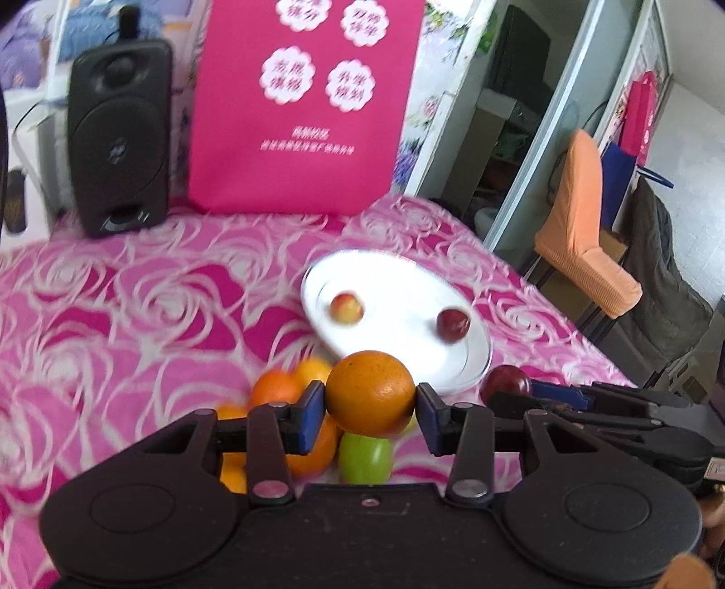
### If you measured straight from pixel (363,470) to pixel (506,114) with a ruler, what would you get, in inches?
84 inches

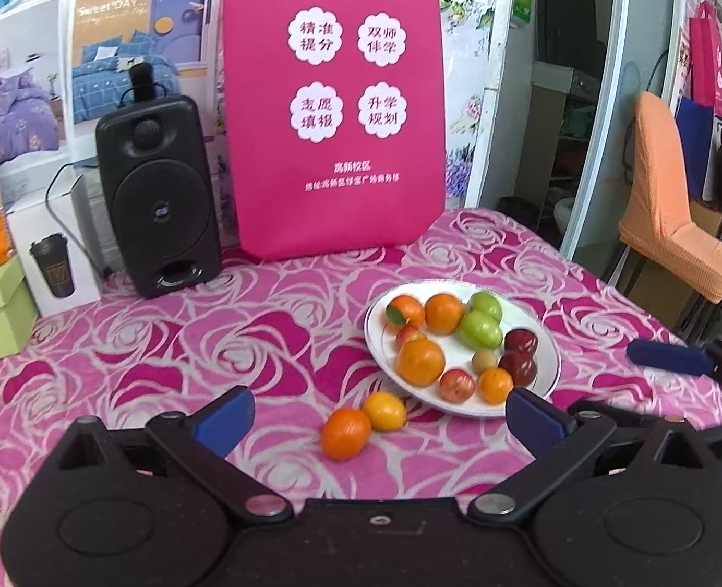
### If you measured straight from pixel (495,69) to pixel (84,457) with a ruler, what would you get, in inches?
31 inches

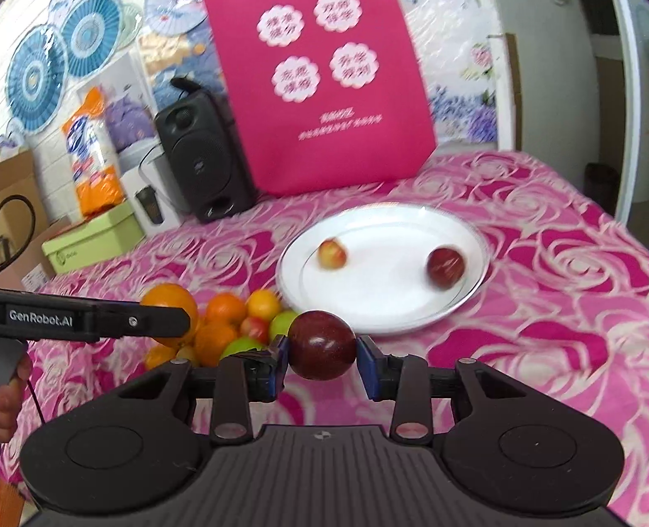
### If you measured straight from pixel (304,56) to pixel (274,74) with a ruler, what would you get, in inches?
2 inches

